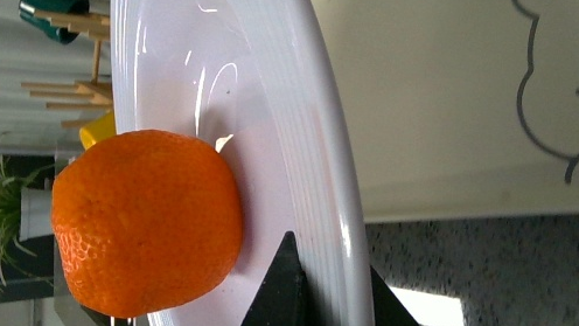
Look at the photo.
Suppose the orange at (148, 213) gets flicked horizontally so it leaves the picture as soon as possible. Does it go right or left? left
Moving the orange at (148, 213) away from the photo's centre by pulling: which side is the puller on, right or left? left
